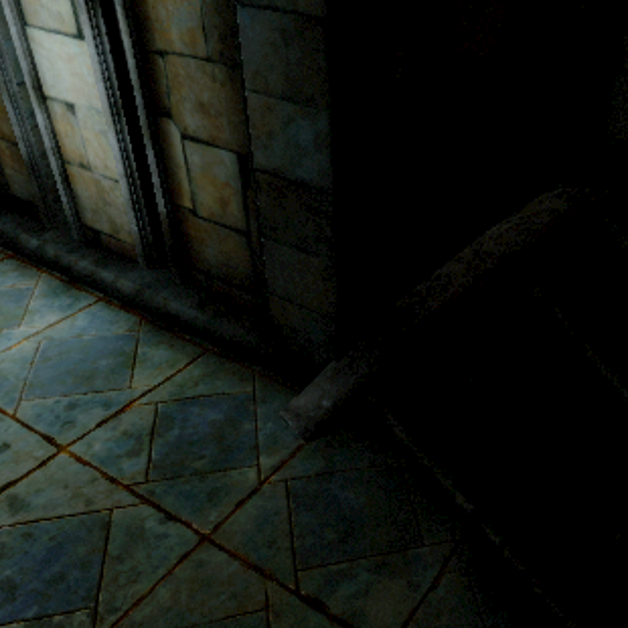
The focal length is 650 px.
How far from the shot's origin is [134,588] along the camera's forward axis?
9.09 feet

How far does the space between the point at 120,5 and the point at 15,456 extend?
2.25 metres

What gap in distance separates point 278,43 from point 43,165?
2.62 m

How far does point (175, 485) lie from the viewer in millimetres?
3193

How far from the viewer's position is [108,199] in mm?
4491

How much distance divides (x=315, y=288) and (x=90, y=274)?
6.17 feet

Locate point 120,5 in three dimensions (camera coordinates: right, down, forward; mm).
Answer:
(-891, -1508, 3466)

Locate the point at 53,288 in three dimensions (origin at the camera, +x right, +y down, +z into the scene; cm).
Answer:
(-162, -16, 466)

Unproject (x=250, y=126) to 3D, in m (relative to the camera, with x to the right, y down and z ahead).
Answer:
(-0.25, -0.85, 3.07)

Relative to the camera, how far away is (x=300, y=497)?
3064 millimetres

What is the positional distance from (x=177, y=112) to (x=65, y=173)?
1.31m

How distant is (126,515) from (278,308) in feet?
4.04

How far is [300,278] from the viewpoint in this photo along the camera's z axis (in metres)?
3.36

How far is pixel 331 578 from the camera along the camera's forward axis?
2701 mm

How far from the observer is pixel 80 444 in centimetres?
346

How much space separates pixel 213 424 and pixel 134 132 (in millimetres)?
1775

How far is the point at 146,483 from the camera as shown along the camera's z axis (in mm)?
3221

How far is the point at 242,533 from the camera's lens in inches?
115
